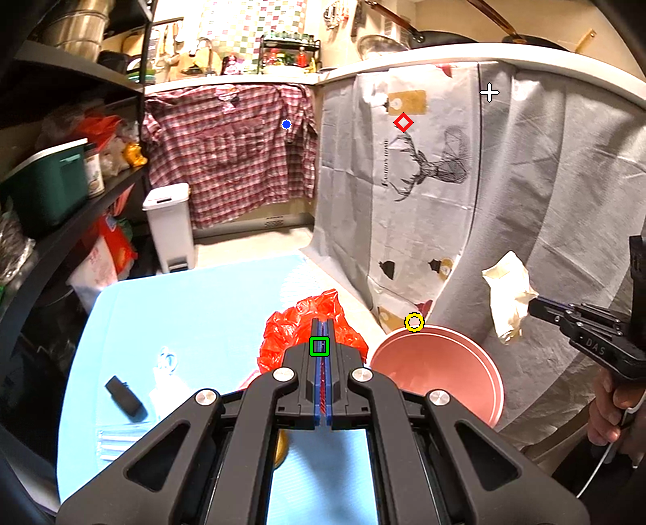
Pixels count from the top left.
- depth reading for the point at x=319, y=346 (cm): 10.1
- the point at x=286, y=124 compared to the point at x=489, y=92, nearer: point at x=489, y=92
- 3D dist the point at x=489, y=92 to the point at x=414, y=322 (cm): 60.3
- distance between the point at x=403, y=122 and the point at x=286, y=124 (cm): 70.6
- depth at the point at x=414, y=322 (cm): 65.5
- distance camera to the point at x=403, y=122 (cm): 48.3
